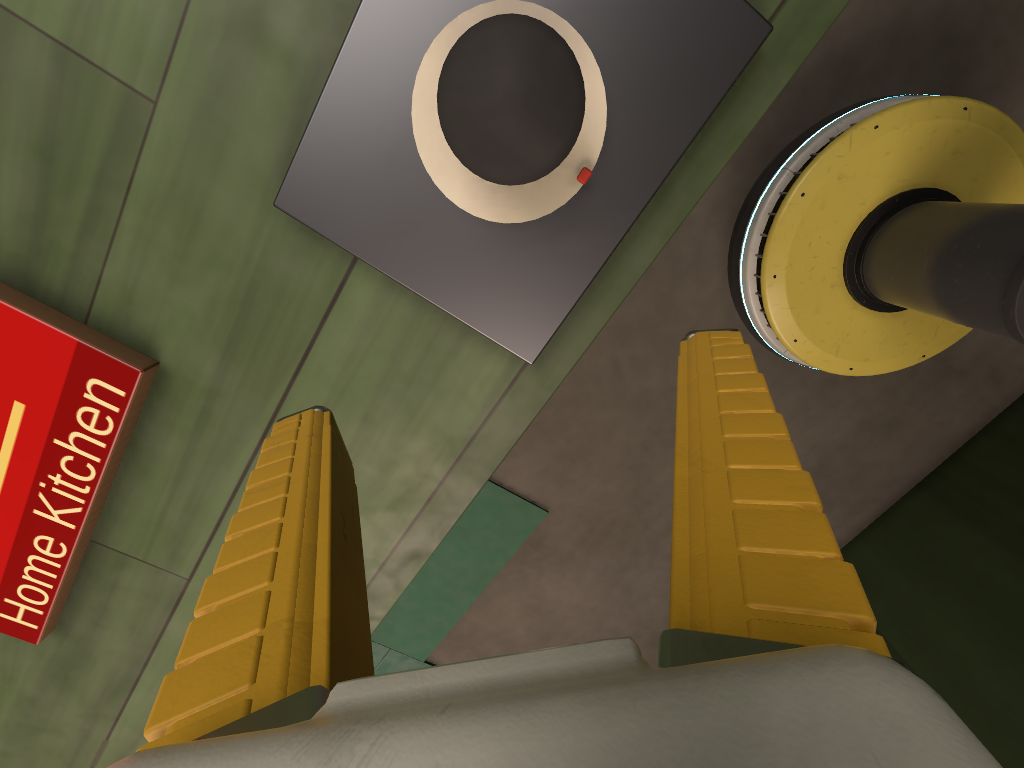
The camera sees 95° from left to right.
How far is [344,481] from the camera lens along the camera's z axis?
13.7 centimetres

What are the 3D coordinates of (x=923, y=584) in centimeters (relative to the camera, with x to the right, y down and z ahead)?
(101.3, 49.3, 114.5)

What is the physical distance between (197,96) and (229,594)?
292mm

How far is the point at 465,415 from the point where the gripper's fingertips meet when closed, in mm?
174

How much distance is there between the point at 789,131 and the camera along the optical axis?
0.93 meters

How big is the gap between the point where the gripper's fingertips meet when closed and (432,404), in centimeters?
17.6

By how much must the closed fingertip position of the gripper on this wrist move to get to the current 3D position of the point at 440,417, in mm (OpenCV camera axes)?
(-51, 17, 171)

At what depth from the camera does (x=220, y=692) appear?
6.4cm

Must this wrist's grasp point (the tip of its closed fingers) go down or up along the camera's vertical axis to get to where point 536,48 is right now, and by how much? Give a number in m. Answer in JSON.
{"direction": "up", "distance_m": 0.144}

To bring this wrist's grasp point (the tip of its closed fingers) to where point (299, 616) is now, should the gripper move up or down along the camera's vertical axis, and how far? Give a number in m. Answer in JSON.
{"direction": "down", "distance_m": 0.030}

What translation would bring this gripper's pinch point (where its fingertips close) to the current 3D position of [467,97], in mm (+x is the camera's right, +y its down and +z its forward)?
(-17, -128, 27)

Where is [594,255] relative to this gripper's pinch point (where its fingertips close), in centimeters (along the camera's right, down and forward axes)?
(5.1, -8.4, 11.0)

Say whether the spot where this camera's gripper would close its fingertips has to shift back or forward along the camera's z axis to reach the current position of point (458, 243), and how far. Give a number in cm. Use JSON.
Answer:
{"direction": "forward", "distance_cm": 10.6}

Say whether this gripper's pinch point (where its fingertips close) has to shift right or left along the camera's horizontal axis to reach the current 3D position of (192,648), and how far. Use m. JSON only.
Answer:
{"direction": "left", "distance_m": 0.048}

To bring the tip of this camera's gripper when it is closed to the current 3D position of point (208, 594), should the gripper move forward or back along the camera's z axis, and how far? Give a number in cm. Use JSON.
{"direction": "back", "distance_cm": 8.5}

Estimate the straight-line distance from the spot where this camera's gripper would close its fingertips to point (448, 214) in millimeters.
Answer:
149

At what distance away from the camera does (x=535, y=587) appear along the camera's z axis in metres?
1.39

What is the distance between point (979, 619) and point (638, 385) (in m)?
0.89

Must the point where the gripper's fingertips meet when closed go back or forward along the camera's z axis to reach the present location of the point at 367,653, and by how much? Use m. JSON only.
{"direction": "back", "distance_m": 0.075}

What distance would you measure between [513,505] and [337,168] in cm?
110.6
